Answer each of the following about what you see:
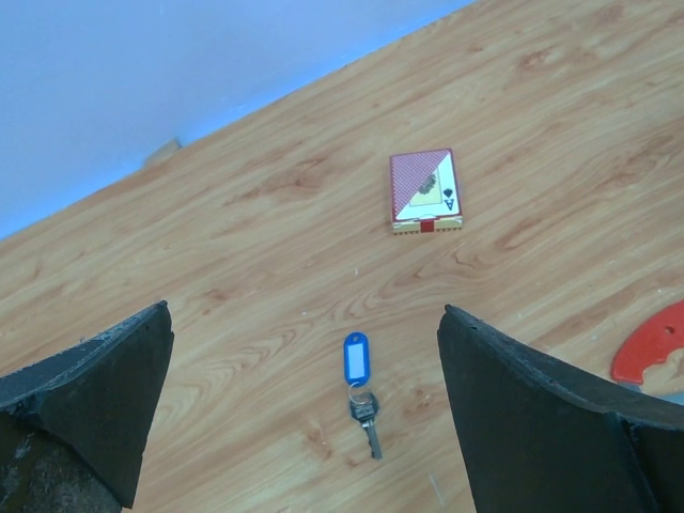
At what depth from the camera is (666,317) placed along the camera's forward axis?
0.380 meters

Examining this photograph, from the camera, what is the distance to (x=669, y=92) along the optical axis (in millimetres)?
503

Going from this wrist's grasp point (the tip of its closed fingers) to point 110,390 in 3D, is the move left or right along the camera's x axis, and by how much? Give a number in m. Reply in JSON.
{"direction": "left", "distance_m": 0.039}

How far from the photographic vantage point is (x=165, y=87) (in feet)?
1.805

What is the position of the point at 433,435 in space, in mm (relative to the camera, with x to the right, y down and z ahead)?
(70, 140, 363)

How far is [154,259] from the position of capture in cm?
51.0

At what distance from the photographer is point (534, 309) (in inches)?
15.89

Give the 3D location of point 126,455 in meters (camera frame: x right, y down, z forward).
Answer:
(-0.053, 0.049, 0.108)

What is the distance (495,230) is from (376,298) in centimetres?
13.2

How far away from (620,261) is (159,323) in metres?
0.406

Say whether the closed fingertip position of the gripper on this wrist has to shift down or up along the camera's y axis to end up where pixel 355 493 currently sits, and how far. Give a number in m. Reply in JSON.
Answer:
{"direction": "down", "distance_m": 0.162}

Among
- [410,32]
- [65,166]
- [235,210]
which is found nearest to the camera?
[235,210]

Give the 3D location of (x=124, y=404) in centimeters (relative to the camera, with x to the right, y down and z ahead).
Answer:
(-5.2, 3.5, 10.6)

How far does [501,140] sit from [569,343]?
233 millimetres

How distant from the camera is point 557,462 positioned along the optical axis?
8.3cm

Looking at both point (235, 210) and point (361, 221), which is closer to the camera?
point (361, 221)

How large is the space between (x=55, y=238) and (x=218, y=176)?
224mm

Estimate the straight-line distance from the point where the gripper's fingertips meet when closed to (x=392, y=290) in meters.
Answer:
0.295

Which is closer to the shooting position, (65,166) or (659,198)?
(659,198)

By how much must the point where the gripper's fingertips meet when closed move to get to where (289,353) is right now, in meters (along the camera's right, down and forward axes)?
(-0.037, 0.070, 0.273)

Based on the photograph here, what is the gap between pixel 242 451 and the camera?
0.381m

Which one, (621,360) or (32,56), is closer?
(621,360)

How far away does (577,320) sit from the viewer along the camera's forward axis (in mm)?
393

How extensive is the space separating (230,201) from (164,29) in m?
0.204

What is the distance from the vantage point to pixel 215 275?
0.484 m

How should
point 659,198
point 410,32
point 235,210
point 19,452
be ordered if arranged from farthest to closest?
point 410,32
point 235,210
point 659,198
point 19,452

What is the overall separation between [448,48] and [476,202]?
255mm
